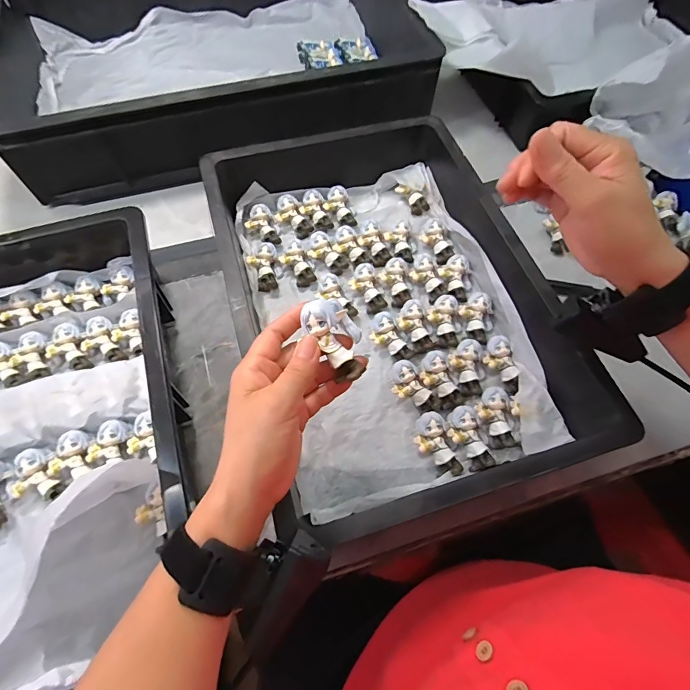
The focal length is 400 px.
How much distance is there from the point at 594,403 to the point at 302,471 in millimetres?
273

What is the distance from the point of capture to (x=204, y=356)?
45.6cm

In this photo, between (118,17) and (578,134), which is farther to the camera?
(118,17)

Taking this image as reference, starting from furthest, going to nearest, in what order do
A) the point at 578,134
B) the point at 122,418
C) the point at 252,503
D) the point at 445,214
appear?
the point at 445,214 → the point at 122,418 → the point at 578,134 → the point at 252,503

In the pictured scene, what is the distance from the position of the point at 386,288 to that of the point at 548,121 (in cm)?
33.9

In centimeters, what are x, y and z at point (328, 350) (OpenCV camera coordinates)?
(-1.1, 0.4, 28.0)

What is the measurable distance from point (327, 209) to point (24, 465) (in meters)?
0.430

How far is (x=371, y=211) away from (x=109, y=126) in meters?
0.335

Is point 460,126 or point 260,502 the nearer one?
point 260,502

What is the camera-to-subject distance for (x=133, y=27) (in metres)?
0.681

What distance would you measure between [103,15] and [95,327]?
1.964 feet

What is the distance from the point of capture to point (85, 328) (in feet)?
1.411

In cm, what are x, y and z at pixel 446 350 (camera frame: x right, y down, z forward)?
(11.7, 0.6, 46.0)

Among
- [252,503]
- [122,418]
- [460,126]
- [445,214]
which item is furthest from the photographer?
[460,126]

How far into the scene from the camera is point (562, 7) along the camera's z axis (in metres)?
0.661

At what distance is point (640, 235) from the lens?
0.852 ft

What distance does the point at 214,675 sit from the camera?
0.786 feet

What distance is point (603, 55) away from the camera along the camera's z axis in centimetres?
68.0

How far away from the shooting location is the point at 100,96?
0.630 metres

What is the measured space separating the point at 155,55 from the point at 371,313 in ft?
1.996

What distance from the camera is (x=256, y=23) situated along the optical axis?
72.8cm

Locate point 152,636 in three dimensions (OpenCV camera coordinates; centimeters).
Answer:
(-10.8, 16.3, 22.3)

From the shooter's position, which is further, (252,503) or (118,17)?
(118,17)
